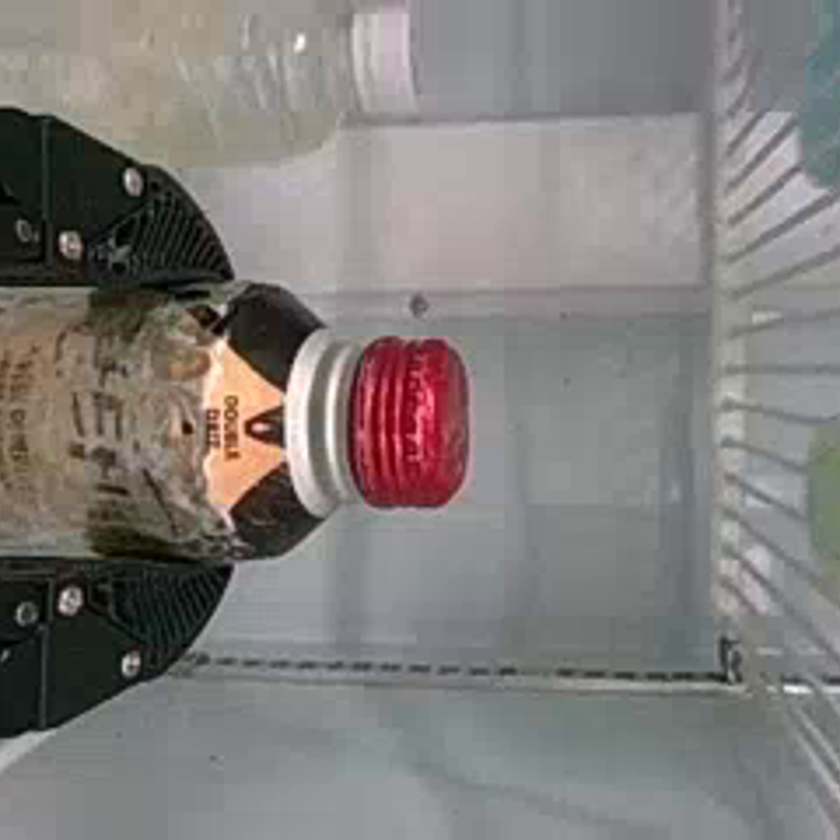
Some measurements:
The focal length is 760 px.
Q: Which side of centre, right or left, is the only one the bottle @ [113, 425] is present in?
A: Left.
Q: If the bottle @ [113, 425] gets towed away from the middle of the image, which side goes last, right or left?
A: Right.
